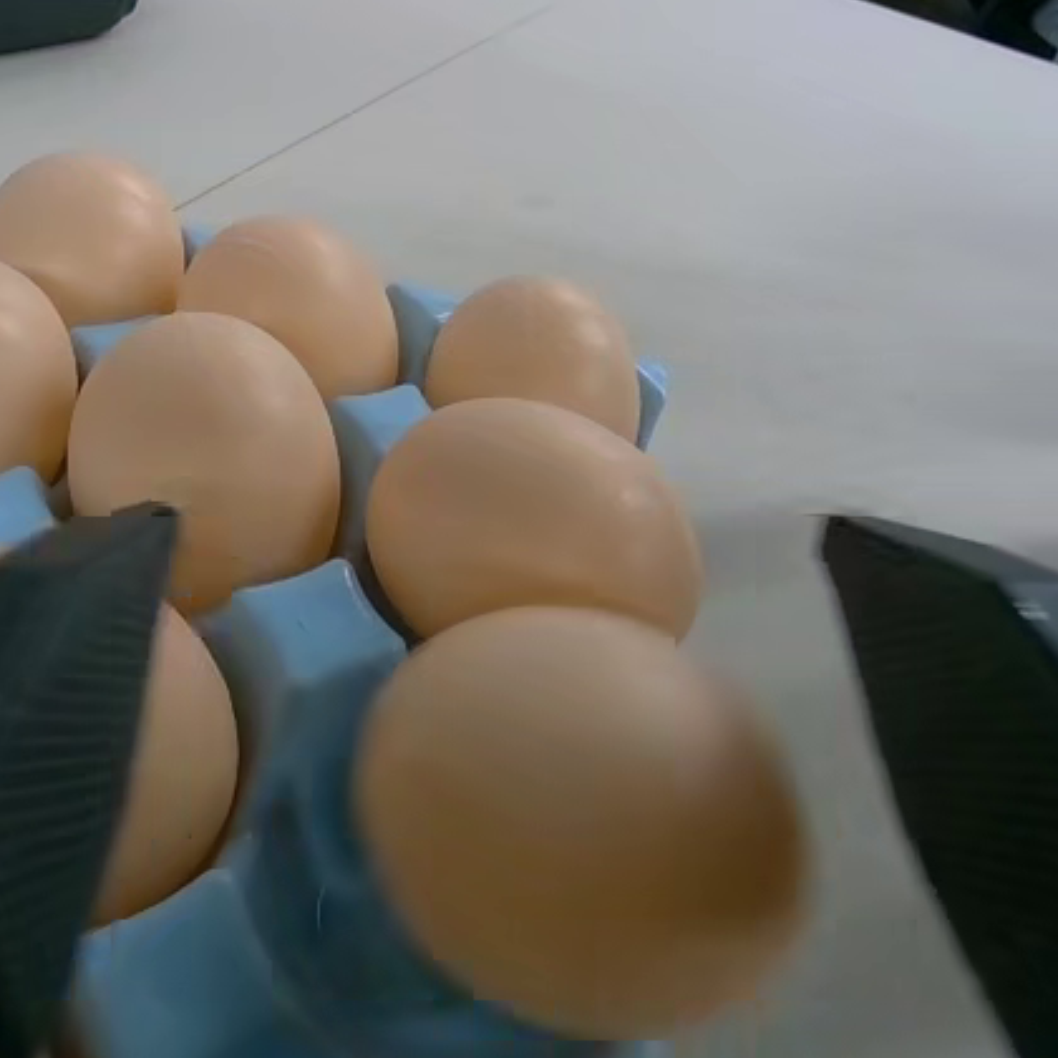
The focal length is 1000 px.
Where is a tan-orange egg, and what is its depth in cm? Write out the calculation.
Pixel: (575, 804)
Edge pixels: (482, 619), (680, 1027)
Apparent size = sqrt((680 - 482)^2 + (1027 - 619)^2) = 454 px
Physical size ≈ 4.1 cm
Distance from the camera = focal length * physical size / apparent size = 1000 * 4.1 / 454 = 9.0 cm
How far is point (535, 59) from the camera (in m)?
0.415
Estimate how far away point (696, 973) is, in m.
0.080
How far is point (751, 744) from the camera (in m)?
0.087
